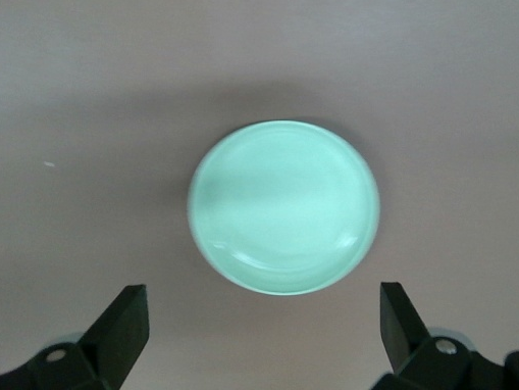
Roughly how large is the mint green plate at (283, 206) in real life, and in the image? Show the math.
True size ≈ 20.3 cm
Opposite edges: (188, 207), (378, 207)
Size in pixels = 378 − 188 = 190 px
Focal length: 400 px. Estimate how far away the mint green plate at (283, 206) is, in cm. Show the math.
Depth = focal length × true size ÷ size in pixels = 400 × 20.3 ÷ 190 = 42.7 cm
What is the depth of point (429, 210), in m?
0.442
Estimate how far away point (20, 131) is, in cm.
43.0
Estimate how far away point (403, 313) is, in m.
0.123
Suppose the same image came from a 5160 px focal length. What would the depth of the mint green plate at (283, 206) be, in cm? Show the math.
Depth = focal length × true size ÷ size in pixels = 5160 × 20.3 ÷ 190 = 551.3 cm
